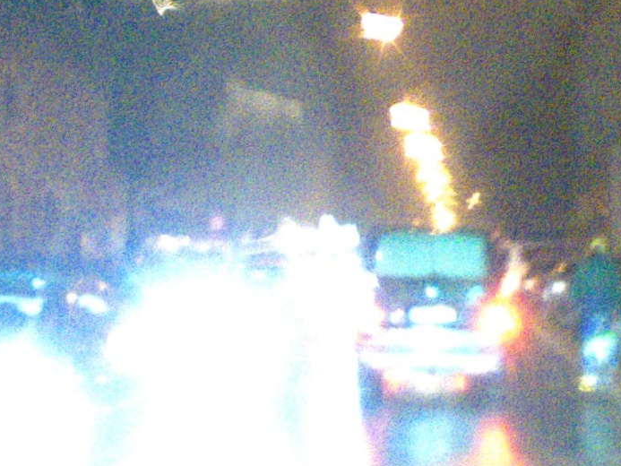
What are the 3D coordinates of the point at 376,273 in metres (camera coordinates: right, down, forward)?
(0.75, 0.45, 16.55)

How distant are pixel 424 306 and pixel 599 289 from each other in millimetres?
2013

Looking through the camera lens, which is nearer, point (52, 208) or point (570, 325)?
point (570, 325)

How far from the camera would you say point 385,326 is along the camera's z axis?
16.5 m

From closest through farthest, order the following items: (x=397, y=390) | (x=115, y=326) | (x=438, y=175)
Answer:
(x=115, y=326) < (x=397, y=390) < (x=438, y=175)

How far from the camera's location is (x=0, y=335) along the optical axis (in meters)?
7.77

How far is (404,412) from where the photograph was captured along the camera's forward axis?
16436 mm

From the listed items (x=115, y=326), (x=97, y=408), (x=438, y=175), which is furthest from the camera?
(x=438, y=175)

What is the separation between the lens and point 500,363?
16441 mm

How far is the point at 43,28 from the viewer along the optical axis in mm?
52609

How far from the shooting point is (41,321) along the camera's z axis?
32.0 ft

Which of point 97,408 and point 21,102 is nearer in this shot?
point 97,408

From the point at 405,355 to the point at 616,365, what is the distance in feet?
8.04

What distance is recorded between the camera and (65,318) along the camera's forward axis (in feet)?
32.0

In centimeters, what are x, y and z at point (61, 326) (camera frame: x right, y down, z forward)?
(-154, 56, 925)

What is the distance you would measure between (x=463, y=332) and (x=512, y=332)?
1.88ft

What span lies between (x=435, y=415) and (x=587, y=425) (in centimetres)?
177

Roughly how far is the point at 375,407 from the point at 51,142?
37849mm

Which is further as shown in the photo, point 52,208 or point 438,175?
point 438,175

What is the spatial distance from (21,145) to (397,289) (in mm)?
37187

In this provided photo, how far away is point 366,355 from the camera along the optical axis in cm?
1651

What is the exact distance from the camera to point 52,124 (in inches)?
2076

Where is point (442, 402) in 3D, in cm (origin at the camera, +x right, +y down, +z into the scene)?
(150, 185, 1640)
